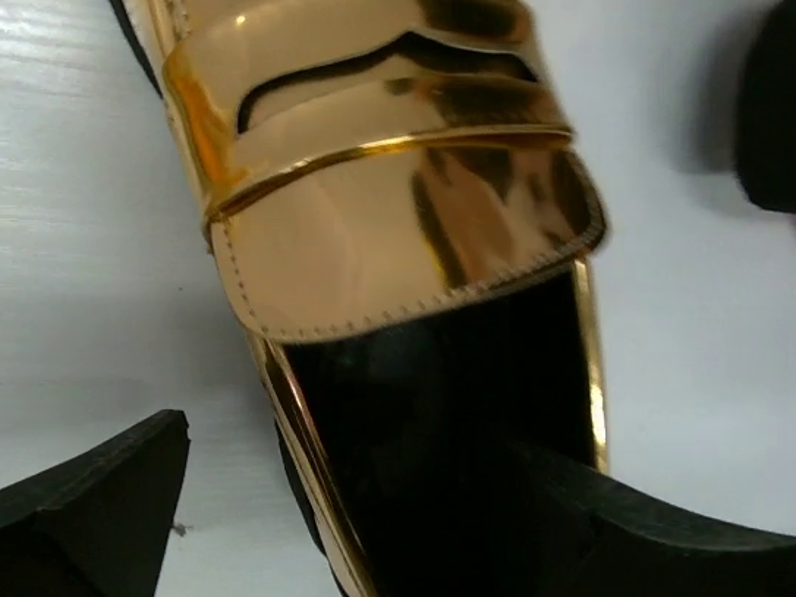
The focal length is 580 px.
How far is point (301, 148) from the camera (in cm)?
9.1
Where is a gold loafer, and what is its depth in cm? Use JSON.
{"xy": [396, 197], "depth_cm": 9.1}
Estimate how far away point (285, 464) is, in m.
0.185
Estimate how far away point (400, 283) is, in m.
0.089
